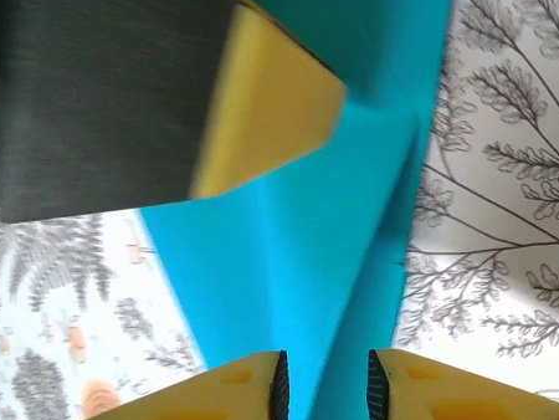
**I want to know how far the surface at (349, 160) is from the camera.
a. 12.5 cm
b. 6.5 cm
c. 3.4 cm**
a.

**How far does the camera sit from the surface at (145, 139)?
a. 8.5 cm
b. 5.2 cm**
a.

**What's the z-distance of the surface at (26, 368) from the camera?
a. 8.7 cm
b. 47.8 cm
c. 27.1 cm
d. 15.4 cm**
c.

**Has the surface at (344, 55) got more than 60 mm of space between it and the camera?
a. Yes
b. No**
a.

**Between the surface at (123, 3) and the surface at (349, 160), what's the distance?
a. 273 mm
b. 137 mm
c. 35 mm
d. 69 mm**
d.

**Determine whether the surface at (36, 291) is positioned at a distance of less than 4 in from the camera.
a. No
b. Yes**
a.

